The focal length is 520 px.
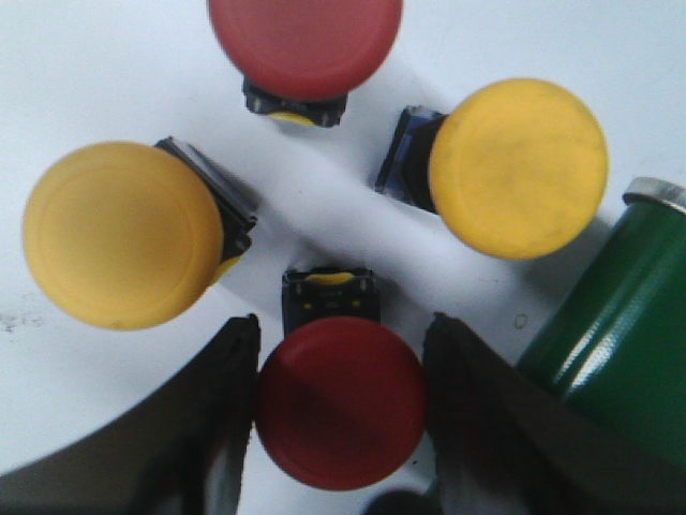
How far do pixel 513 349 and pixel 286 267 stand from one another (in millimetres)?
90

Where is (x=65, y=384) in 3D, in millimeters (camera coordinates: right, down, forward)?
(-96, 52, 183)

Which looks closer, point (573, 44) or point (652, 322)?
point (652, 322)

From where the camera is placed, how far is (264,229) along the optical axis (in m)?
0.18

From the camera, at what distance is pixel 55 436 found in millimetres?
185

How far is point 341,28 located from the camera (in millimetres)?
104

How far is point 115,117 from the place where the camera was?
0.17 m

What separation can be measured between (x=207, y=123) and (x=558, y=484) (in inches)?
5.88

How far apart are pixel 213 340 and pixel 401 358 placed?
4.1 cm

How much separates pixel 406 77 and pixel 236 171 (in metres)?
0.07

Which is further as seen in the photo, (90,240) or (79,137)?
(79,137)

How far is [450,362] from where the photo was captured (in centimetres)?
11.1

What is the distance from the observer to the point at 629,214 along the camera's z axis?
5.15 inches

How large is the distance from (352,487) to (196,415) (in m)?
0.05

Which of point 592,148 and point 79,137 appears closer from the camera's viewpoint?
point 592,148

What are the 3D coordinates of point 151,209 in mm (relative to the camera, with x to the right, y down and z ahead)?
(-38, -5, 104)

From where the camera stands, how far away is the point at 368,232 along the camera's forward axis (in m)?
0.19

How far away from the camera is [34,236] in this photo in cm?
10.4

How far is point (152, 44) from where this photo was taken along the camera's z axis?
0.564ft

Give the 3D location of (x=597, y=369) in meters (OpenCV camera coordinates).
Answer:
(0.060, 0.032, 0.124)

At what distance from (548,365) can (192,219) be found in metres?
0.09
